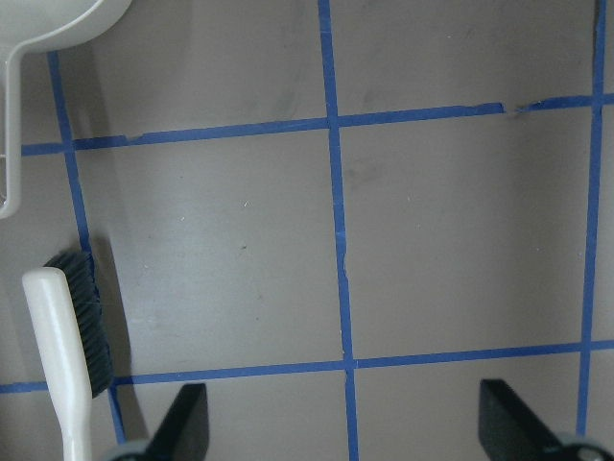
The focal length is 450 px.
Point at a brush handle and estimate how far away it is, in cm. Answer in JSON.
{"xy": [45, 287], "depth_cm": 37.6}
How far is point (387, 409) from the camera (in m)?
0.465
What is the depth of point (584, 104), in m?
0.400
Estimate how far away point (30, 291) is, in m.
0.378
